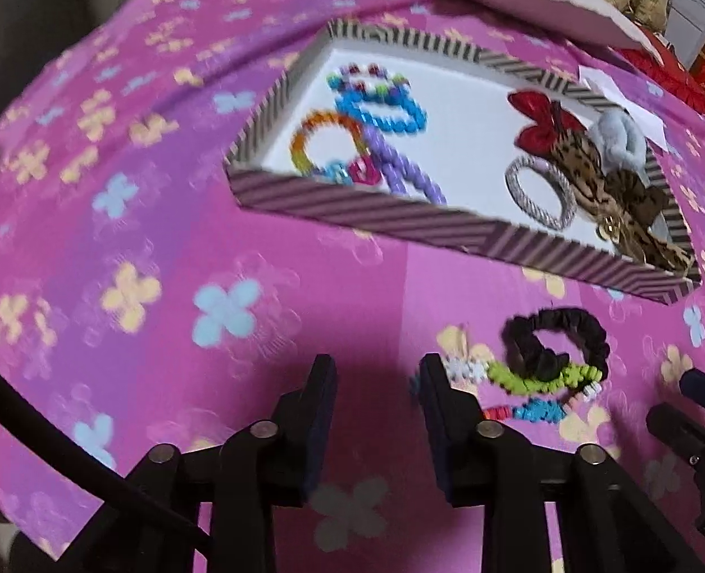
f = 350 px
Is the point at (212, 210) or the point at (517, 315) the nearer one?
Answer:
The point at (517, 315)
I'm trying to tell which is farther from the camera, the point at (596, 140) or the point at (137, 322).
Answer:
The point at (596, 140)
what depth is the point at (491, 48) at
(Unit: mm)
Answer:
Approx. 344 mm
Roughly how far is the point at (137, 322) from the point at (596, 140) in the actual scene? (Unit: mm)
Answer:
Approx. 378 mm
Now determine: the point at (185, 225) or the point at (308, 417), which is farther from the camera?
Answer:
The point at (185, 225)
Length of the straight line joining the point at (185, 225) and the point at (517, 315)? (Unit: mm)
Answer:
Approx. 200 mm
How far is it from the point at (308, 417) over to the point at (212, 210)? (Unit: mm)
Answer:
Approx. 159 mm
